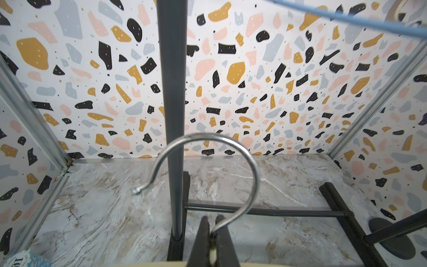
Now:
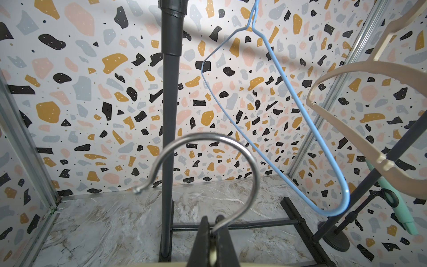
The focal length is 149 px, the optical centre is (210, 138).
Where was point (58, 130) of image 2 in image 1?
[51, 81]
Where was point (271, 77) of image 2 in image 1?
[340, 6]
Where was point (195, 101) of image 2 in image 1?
[220, 46]
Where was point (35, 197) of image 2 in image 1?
[42, 157]
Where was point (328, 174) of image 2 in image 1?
[393, 158]
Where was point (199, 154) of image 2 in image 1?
[222, 122]
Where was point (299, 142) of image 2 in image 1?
[354, 115]
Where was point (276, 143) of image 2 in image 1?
[323, 114]
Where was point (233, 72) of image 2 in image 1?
out of view
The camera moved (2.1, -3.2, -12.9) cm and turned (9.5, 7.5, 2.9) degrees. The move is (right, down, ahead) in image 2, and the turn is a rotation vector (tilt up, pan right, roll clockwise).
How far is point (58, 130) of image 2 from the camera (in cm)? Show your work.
Match in image 1: (51, 81)
Lens distortion: small
Without the rotation = (51, 81) rotated by (-9.5, -7.5, -2.9) degrees = (10, 110)
Parallax in x = 10 - 58 = -48 px
Pixels from centre = 10 - 210 = -200 px
Depth = (focal length * move right - pixels from centre * move ahead) / parallax = (149 * 2.1 - (-200) * (-12.9)) / (-48) = (312.9 - 2580) / (-48) = -2267.1 / (-48) = 47.2 cm
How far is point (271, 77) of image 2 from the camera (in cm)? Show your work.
Match in image 1: (340, 6)
Lens distortion: small, but non-square pixels can throw off triangulation
Depth ~ 62.1 cm
